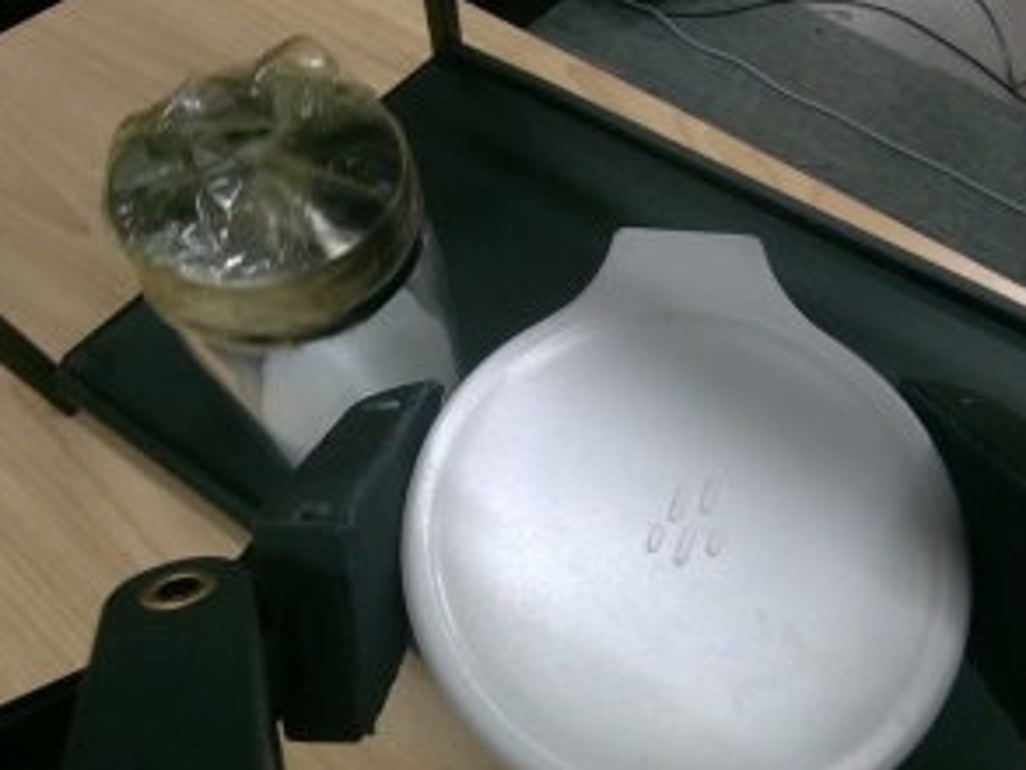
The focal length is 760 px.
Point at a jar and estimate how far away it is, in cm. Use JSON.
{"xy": [264, 183], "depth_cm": 13.3}
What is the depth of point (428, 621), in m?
0.075
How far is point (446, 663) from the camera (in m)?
0.073
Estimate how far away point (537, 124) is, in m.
0.298
